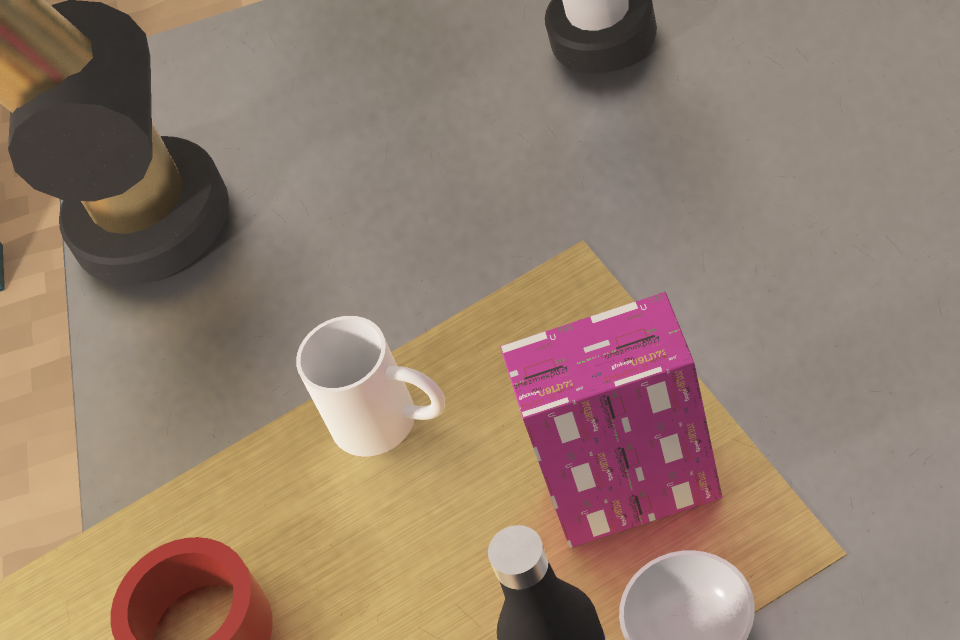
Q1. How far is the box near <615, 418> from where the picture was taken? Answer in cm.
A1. 108

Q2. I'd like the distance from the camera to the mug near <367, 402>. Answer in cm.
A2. 122

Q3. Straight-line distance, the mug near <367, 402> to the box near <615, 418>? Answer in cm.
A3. 21

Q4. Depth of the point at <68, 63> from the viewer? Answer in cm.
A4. 128

